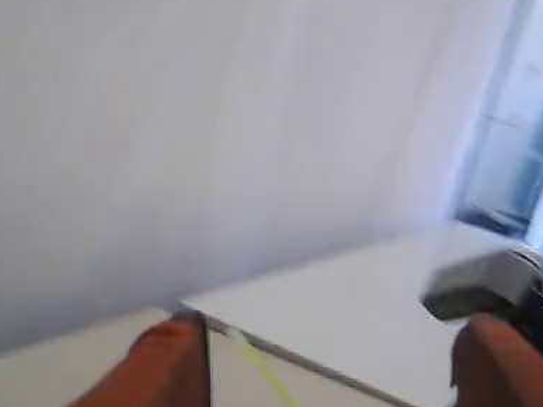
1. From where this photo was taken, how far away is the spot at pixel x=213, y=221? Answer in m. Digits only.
1.16
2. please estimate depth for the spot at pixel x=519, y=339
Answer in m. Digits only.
0.11
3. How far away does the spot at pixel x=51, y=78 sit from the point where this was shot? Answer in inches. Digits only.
32
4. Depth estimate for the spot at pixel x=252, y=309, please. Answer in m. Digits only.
1.13
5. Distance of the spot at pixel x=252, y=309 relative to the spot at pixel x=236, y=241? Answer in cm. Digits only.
15
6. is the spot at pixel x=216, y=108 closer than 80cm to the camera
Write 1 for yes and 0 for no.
0
